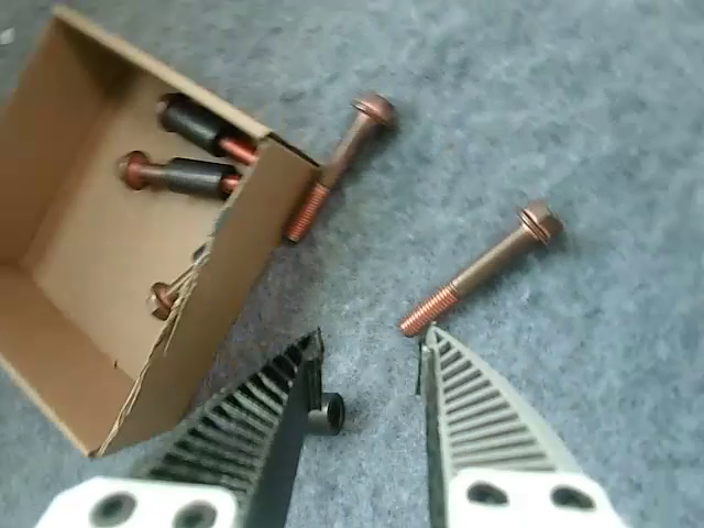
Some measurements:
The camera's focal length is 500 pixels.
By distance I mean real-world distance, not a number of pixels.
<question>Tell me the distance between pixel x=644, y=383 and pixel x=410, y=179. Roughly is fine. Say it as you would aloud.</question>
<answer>Five inches.</answer>
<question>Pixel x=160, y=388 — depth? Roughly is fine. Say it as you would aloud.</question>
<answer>Nine inches.</answer>
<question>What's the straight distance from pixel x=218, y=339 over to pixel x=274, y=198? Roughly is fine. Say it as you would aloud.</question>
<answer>Three inches.</answer>
